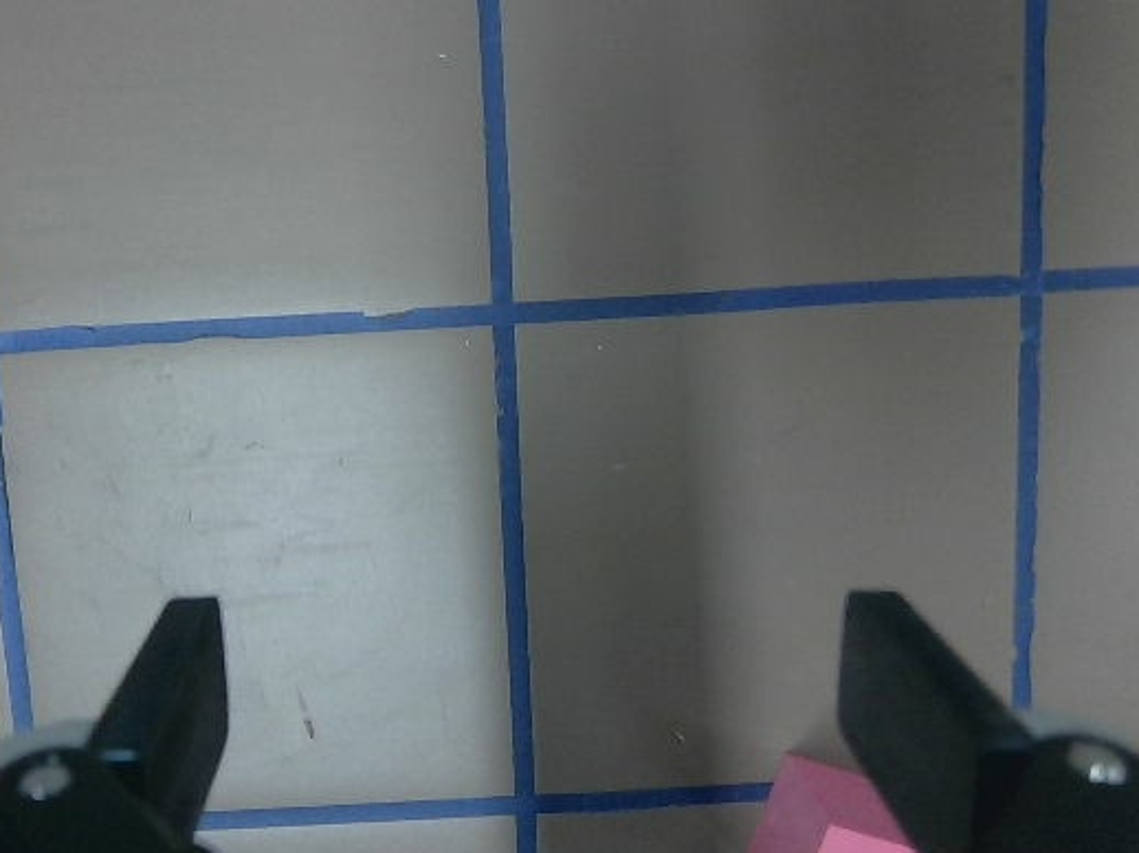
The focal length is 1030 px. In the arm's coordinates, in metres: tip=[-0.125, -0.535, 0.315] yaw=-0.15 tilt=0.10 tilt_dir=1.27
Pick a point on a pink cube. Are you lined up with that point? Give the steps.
Pink cube: at (836, 832)
Spot straight below the gripper: (490, 378)
Error right in the image ≈ 0.141 m
Error up in the image ≈ -0.187 m
Image right, in the arm's axes = (cos(yaw), sin(yaw)) = (cos(-0.15), sin(-0.15)) = (0.989, -0.149)
Image up, in the arm's axes = (-sin(yaw), cos(yaw)) = (0.149, 0.989)
Move = error right × image right + error up × image up = 0.141 × (0.989, -0.149) + (-0.187) × (0.149, 0.989) = (0.112, -0.206) m
New position = tip + move = (-0.125, -0.535) + (0.112, -0.206) = (-0.013, -0.741) m
Length of the move = √(0.112² + (-0.206)²) = 0.234 m
Lined up (within 0.02 m)? 0.234 ≥ 0.02, so no
